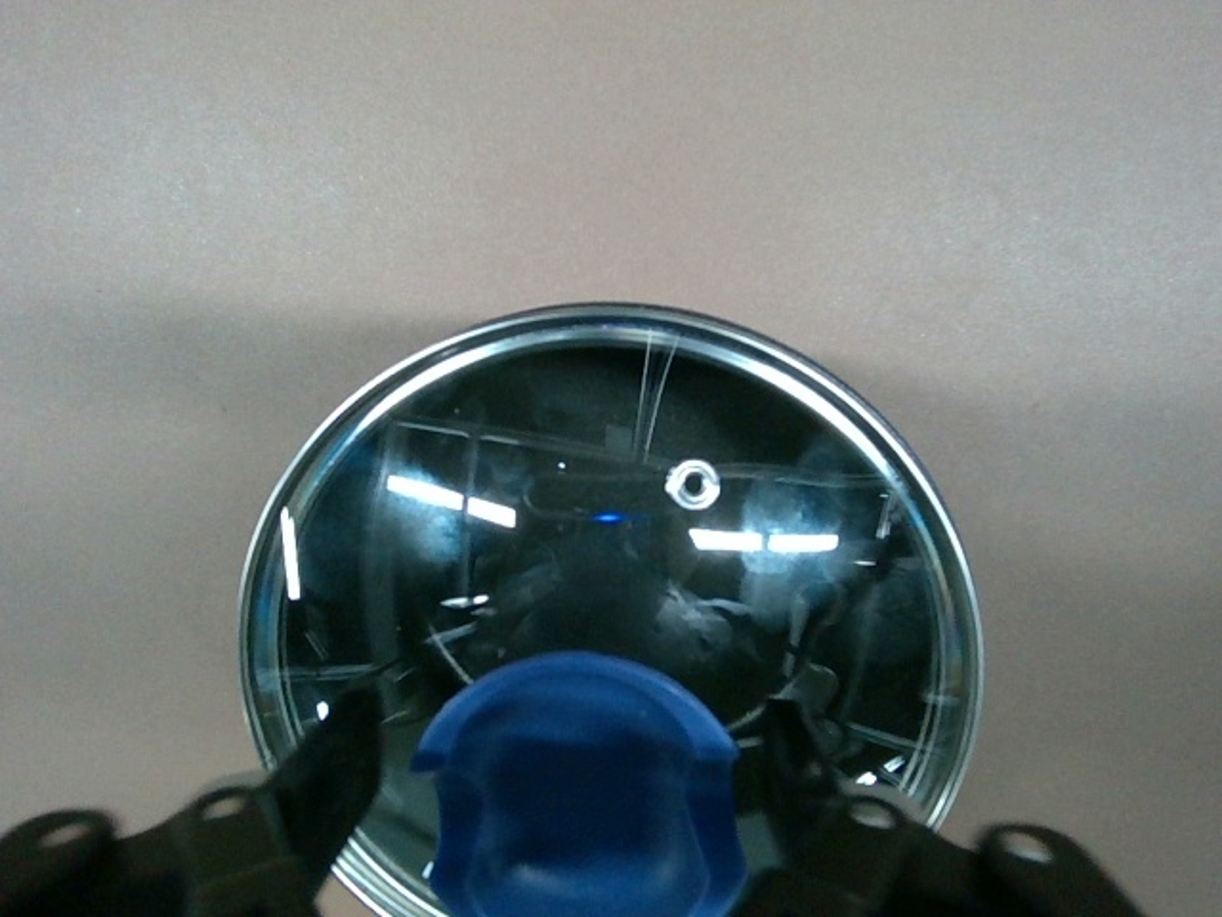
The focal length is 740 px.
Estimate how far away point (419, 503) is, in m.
0.161
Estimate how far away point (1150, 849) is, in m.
0.261
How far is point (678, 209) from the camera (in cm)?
22.9
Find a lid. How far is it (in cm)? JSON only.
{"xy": [642, 486], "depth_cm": 15.8}
